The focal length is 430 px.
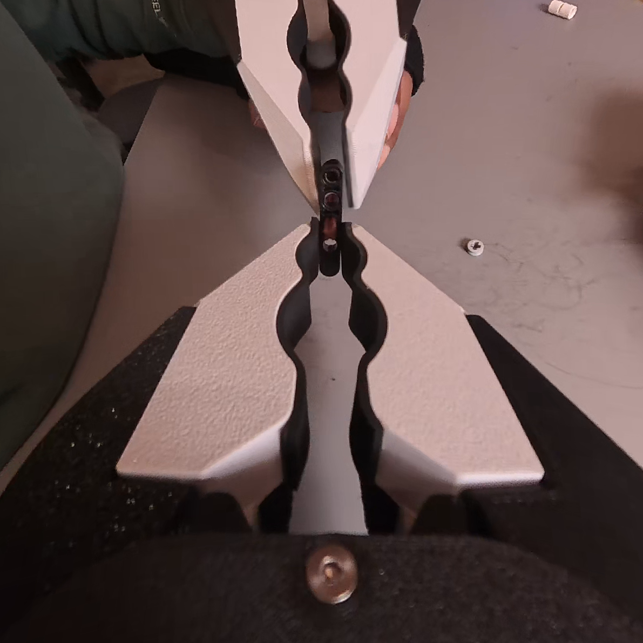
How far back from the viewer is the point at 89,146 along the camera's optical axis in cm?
26.0

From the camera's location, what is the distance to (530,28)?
0.267 m

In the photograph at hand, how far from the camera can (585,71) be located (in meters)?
0.241

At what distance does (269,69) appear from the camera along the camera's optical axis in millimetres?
152

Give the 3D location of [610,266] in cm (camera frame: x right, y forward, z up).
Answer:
(13.1, 19.0, 2.6)

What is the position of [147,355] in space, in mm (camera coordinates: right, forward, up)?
(-33, 86, -6)

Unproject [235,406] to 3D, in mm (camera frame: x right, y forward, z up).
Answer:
(-14, 77, -14)

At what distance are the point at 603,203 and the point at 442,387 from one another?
0.185 meters

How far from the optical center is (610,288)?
18.6 cm

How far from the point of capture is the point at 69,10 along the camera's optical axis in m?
0.315

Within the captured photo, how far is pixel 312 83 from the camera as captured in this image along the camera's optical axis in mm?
209

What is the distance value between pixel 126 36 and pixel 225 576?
0.396m

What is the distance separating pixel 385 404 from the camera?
76mm

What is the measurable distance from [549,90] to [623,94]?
0.039 m

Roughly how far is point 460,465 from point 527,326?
5.54 inches

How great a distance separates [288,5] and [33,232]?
0.166m

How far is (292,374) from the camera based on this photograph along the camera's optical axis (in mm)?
82
